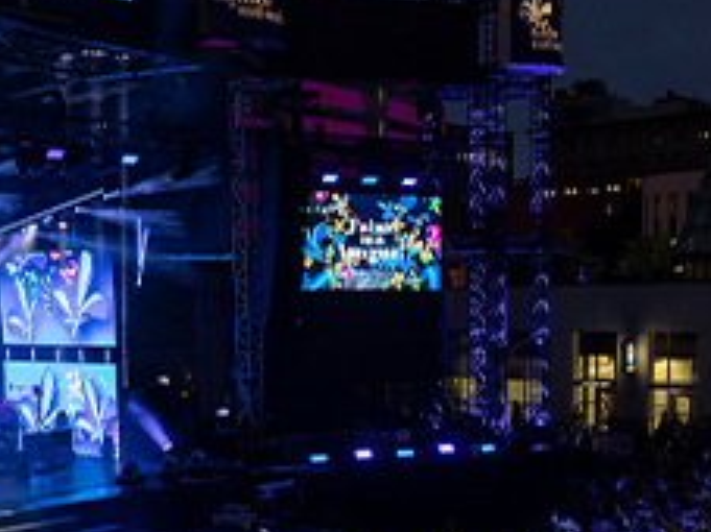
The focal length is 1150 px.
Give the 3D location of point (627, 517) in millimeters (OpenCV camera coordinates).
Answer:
(3886, 3604, 16267)

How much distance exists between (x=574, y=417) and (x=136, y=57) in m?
14.5

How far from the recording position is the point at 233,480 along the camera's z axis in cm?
1863

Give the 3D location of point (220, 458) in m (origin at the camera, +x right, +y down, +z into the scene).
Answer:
(-2.33, 3.32, 19.56)

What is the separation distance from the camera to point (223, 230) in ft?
70.7

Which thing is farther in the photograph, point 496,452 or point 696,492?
point 496,452

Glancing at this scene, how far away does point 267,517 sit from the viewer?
1848 centimetres

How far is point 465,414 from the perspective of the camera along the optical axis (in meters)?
24.1

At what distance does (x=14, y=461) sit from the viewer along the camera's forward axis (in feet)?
65.1

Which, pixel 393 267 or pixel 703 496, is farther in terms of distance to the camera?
pixel 393 267

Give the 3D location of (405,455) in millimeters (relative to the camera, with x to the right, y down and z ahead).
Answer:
(932, 3551, 21313)

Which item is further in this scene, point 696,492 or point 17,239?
point 17,239

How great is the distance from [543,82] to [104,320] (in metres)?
10.2

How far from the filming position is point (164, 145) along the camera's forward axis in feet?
66.3

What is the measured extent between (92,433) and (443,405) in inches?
293

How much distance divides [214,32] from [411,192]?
619cm

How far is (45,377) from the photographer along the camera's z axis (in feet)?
75.5

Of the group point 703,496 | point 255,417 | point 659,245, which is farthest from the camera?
point 659,245

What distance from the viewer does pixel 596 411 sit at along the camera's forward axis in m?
32.4

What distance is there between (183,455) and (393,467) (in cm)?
379

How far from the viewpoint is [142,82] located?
21262mm

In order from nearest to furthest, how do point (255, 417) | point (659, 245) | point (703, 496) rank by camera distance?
point (703, 496) < point (255, 417) < point (659, 245)

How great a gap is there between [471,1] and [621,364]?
1257cm
